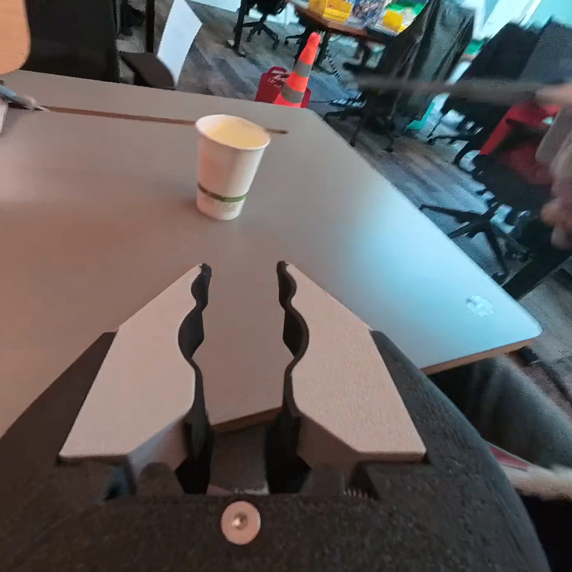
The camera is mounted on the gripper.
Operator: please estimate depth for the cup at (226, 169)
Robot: 40 centimetres
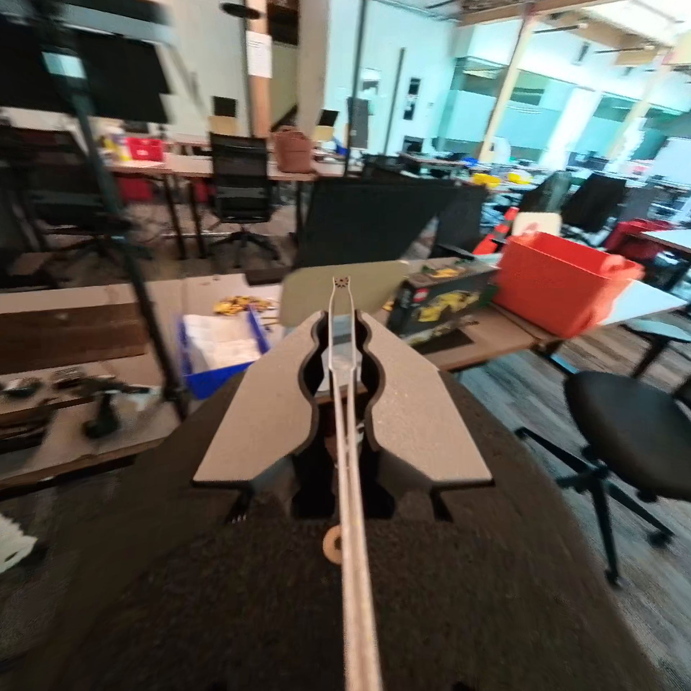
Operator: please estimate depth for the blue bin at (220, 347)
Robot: 81 centimetres
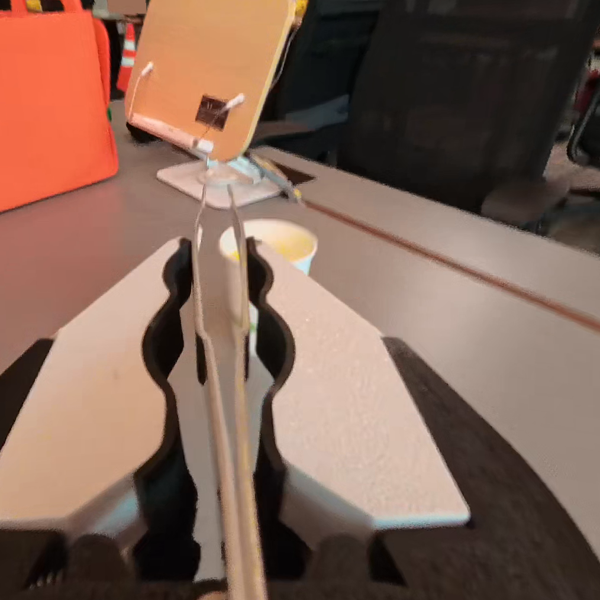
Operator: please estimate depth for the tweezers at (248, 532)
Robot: 6 centimetres
